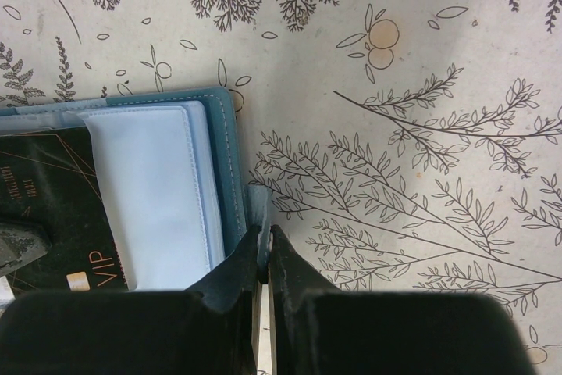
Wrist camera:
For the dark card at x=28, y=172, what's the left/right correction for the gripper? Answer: Close to 10.1 centimetres left.
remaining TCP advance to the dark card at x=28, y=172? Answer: Roughly 1.6 centimetres.
